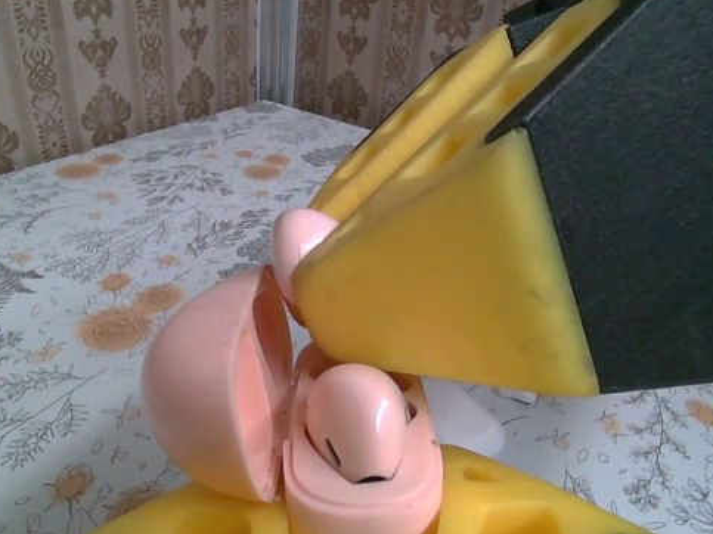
(1) So how far away from us is the open pink charging case at (360, 521) in this picture (cm)?
Solution: 6.6
(2) Depth-wise, the table at (6, 341) or the spot at (365, 319): which comes first?
Solution: spot at (365, 319)
(3) I need to know which is nearer the camera, the spot at (678, 0) or the spot at (39, 322).
Solution: spot at (678, 0)
(4) How much distance separates the camera from the spot at (380, 270) (cm)?
Solution: 7.4
